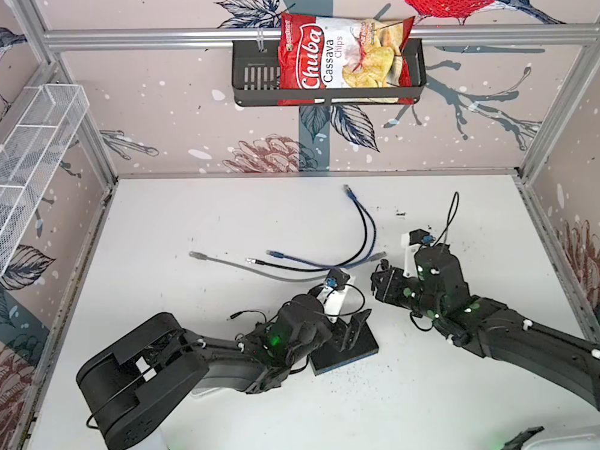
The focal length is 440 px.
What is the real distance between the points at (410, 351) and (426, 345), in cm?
3.9
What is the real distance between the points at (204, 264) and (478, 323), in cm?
65.1
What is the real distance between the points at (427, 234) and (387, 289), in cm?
13.2
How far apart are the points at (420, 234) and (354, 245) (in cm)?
29.7
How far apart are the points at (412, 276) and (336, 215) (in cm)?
38.3
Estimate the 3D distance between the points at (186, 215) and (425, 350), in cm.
66.8
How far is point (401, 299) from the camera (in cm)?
78.0
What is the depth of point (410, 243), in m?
0.818
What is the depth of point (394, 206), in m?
1.178
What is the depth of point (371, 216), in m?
1.149
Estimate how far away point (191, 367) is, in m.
0.477
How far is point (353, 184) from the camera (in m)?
1.235
